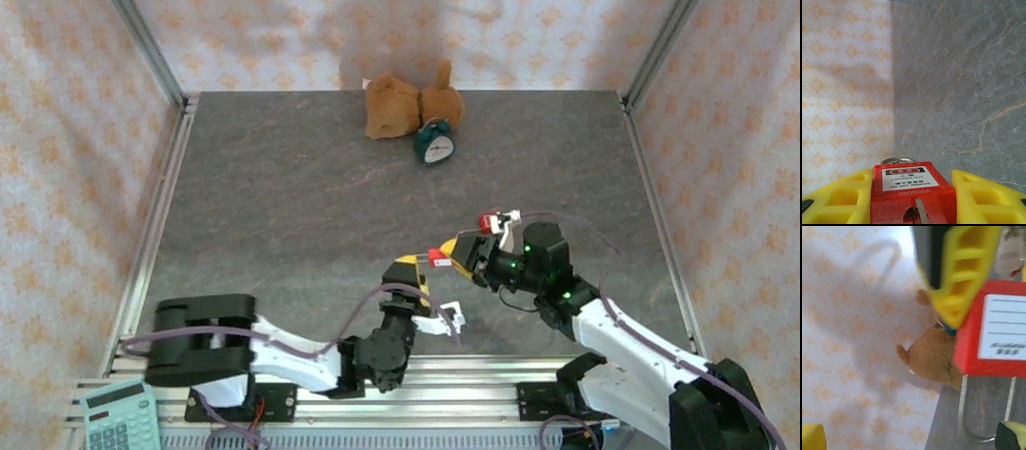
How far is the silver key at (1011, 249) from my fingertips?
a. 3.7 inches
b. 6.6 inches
a. 3.7 inches

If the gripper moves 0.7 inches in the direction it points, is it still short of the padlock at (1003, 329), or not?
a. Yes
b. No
a. Yes

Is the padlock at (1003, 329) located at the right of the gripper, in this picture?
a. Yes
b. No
a. Yes

